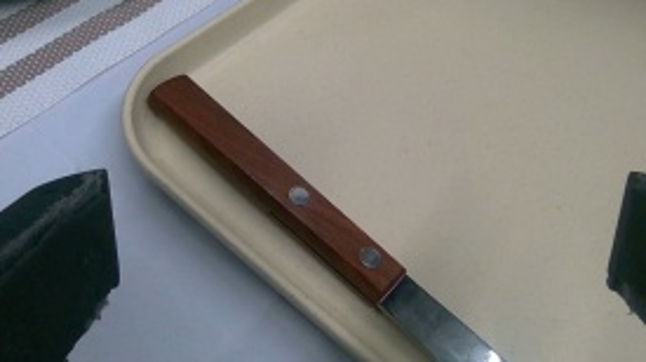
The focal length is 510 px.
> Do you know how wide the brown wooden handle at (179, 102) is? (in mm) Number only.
12
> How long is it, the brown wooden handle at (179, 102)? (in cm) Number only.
9.7
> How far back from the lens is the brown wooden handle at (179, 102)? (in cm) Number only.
16.6
